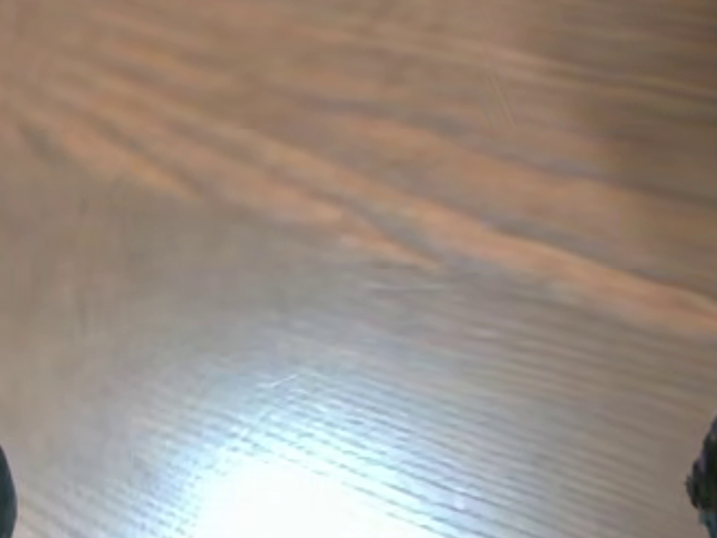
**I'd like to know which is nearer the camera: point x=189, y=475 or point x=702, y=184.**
point x=702, y=184

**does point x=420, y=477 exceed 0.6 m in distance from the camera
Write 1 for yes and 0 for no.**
0

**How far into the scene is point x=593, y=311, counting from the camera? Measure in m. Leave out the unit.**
0.260

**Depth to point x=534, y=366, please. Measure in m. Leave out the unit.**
0.264

